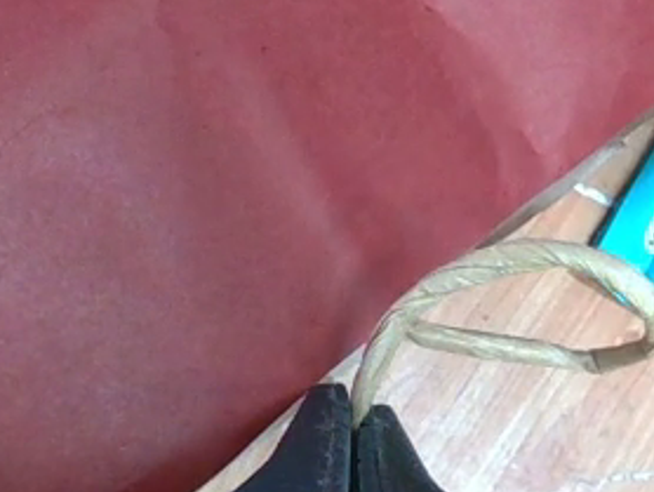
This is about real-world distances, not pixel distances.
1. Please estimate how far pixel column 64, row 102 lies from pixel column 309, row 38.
59 millimeters
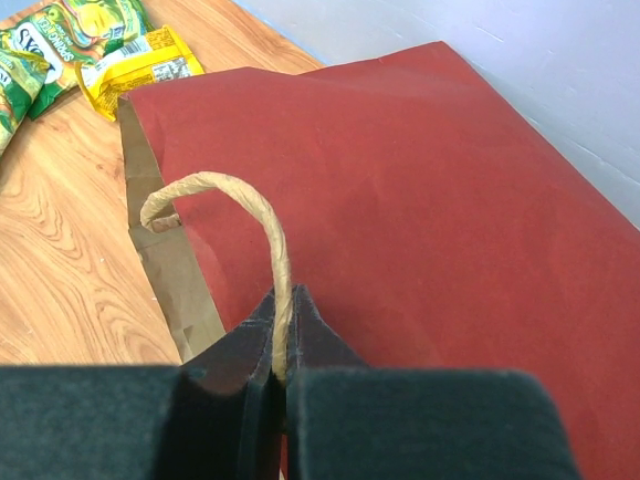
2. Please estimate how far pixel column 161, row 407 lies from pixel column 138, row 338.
344 millimeters
